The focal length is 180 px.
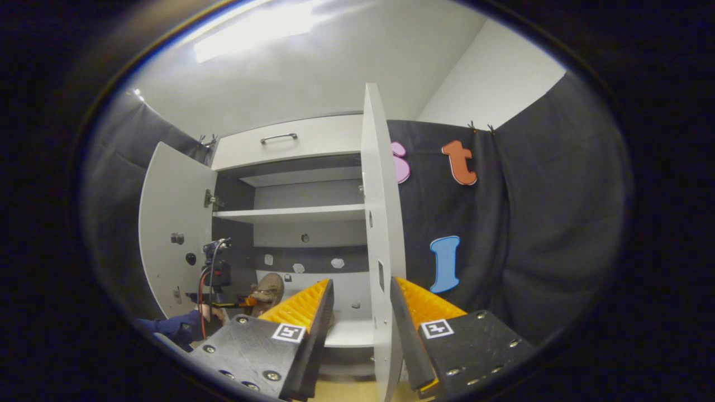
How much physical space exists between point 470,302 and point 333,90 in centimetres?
207.6

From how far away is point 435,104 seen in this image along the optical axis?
4.614 feet

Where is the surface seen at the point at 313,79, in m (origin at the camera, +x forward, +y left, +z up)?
(1.164, 0.397, 1.265)

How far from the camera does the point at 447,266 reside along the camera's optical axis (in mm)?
660

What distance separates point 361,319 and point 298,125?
79.3 cm

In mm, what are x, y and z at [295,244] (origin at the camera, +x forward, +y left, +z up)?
(663, 249, -176)

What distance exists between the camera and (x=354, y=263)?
644 millimetres

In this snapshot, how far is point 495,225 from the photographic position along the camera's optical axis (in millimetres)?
653

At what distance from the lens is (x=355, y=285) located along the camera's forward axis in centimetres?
62.3

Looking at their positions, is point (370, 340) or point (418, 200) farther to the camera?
point (418, 200)

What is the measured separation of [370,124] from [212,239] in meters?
0.561

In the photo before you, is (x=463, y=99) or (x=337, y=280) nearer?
(x=337, y=280)

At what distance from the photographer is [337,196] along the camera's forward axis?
26.94 inches

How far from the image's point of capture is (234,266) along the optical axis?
0.497 metres

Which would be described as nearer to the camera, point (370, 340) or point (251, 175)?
point (370, 340)

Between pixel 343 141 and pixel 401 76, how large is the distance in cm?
145.7

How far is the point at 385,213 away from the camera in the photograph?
14.9cm

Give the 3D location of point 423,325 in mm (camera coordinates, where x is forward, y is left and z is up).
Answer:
(64, -31, -66)

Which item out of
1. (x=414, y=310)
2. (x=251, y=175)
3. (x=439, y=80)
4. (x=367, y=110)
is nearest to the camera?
(x=414, y=310)

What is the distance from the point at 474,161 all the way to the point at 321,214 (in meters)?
0.801

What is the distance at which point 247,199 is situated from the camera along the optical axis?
63.9 centimetres

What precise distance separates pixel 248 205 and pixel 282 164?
1.081ft

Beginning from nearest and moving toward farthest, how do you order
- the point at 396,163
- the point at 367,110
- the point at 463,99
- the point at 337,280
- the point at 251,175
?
the point at 367,110, the point at 251,175, the point at 337,280, the point at 396,163, the point at 463,99
